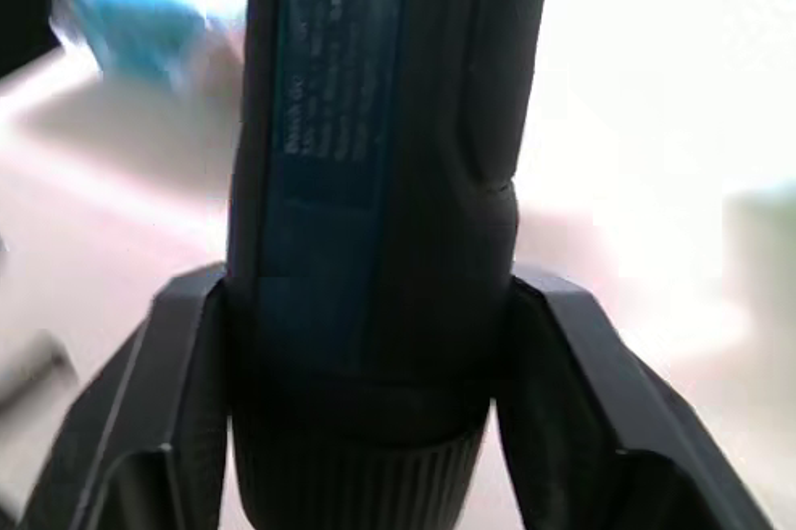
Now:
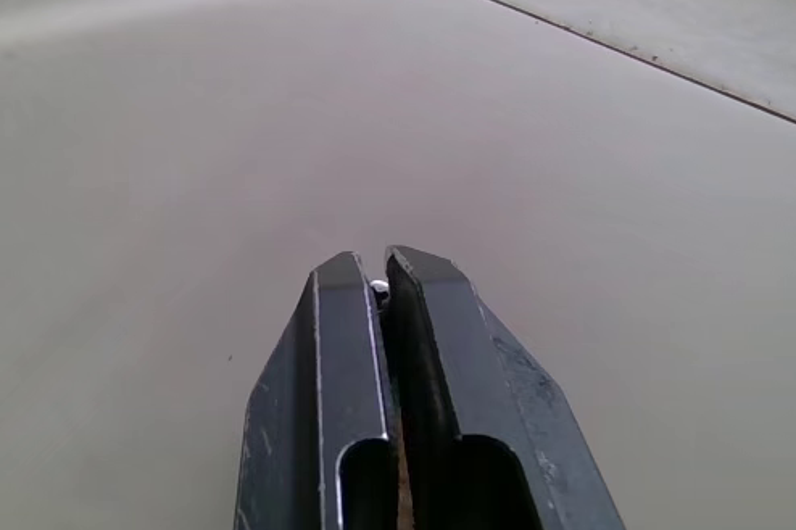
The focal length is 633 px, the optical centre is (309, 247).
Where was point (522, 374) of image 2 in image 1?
on the gripper
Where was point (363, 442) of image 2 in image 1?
on the gripper
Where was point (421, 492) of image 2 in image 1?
on the gripper
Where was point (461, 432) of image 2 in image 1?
on the gripper
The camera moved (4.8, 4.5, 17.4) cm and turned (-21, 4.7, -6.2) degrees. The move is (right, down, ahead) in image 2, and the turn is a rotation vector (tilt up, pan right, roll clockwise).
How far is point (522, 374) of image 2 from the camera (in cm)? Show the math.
Match in image 1: it moves with the camera, so can't triangulate
Depth by eye ~ 6.8 cm
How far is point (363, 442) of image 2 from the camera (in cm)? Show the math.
Match in image 1: it moves with the camera, so can't triangulate
Depth by eye ~ 6.2 cm
